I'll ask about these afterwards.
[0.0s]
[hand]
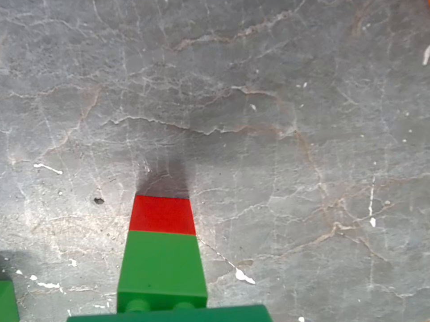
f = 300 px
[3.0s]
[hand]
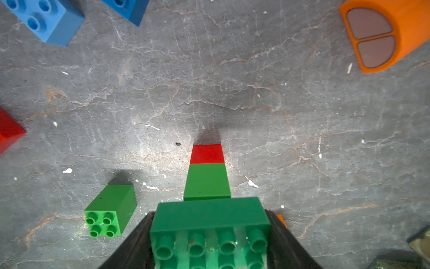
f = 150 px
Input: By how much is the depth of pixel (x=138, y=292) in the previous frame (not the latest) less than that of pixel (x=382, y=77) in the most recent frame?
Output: 5.0 centimeters
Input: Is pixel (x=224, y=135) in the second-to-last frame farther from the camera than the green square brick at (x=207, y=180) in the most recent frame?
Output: yep
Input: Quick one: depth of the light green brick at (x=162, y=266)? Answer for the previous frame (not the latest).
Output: 11.5 centimeters
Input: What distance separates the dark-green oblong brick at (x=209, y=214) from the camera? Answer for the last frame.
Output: 8.3 centimeters
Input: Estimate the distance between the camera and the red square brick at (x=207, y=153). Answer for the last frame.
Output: 15.2 centimeters
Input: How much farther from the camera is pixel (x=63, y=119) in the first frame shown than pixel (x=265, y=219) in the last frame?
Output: 6.8 centimeters
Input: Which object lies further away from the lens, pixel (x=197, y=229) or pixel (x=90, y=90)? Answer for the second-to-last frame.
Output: pixel (x=197, y=229)
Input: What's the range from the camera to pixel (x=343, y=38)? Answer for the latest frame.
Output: 13.9 centimeters
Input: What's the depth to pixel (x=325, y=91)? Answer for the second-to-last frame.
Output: 17.0 centimeters
